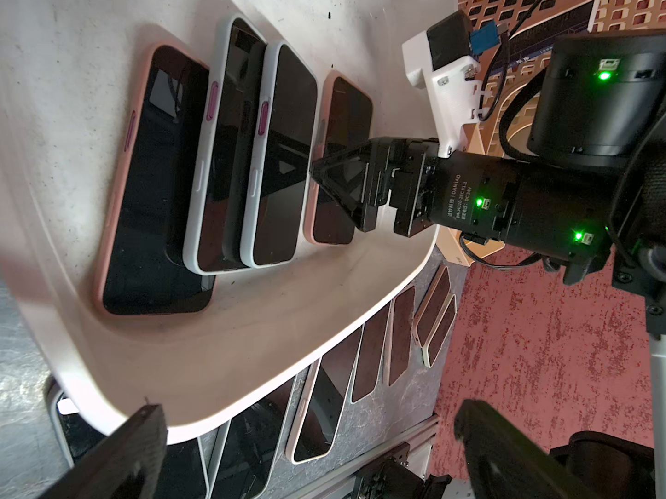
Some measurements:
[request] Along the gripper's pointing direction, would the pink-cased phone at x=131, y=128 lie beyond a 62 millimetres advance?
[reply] Yes.
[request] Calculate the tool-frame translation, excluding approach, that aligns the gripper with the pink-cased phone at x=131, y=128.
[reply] Left: 10.2 centimetres; up: 6.3 centimetres.
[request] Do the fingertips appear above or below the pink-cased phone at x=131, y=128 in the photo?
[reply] Below.
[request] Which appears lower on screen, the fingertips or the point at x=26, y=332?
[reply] The fingertips.
